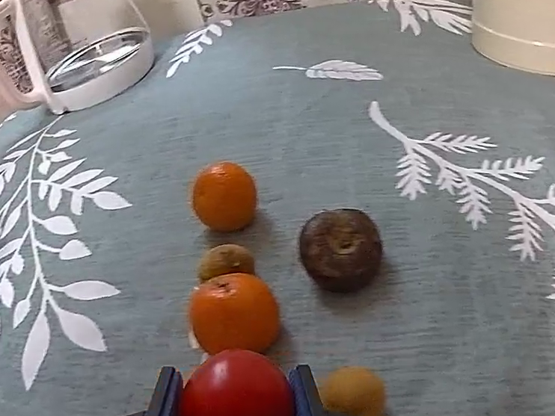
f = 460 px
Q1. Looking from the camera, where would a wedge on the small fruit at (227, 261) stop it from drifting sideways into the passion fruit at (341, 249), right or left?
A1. right

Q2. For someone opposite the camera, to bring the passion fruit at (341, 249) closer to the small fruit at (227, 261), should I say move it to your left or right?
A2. right

